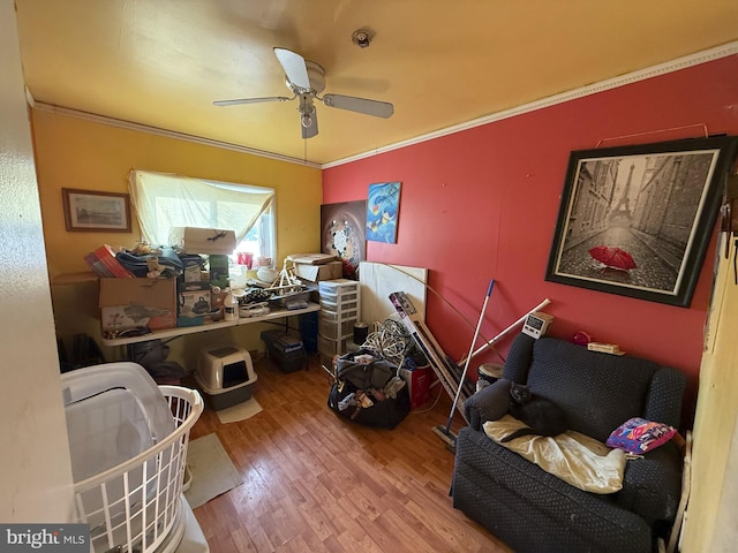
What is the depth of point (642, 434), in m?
1.362
